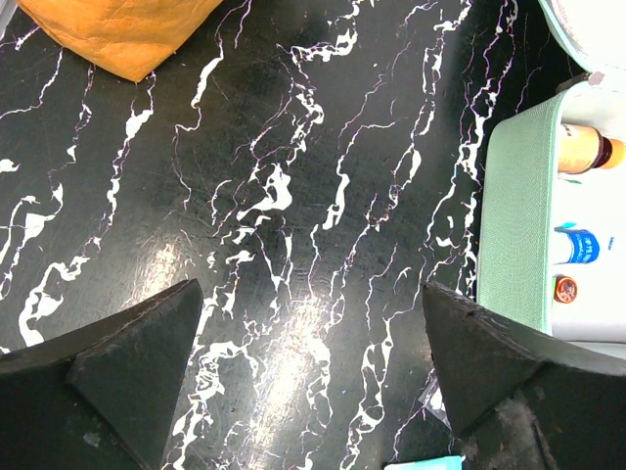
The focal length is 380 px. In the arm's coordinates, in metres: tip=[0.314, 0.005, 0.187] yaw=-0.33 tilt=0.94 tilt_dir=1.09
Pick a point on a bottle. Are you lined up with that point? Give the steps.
Bottle: pixel (585, 151)
Going straight down, the gripper lands at: (267, 273)
Gap right in the picture ≈ 0.269 m
Gap up in the picture ≈ 0.111 m
Picture right, in the arm's axes = (cos(yaw), sin(yaw)) = (cos(-0.33), sin(-0.33)) = (0.946, -0.324)
Picture up, in the arm's axes = (-sin(yaw), cos(yaw)) = (0.324, 0.946)
Move = gap right × picture right + gap up × picture up = 0.269 × (0.946, -0.324) + 0.111 × (0.324, 0.946) = (0.290, 0.018) m
New position = tip + move = (0.314, 0.005) + (0.290, 0.018) = (0.604, 0.023) m
Distance to move = √(0.290² + 0.018²) = 0.291 m
Lined up (within 0.02 m)? 0.291 ≥ 0.02, so no
